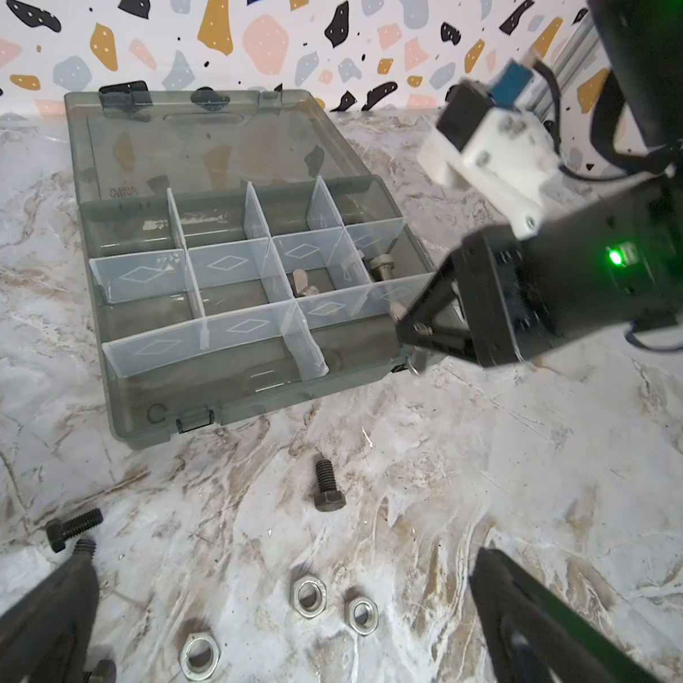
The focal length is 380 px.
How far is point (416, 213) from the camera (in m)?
0.467
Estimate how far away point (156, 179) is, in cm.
41.0
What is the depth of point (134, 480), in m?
0.282
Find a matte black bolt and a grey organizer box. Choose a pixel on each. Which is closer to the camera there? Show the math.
Matte black bolt: at (330, 499), depth: about 28.1 cm
Grey organizer box: at (227, 190), depth: about 35.9 cm
Depths: 28.1 < 35.9
Closer to the camera: matte black bolt
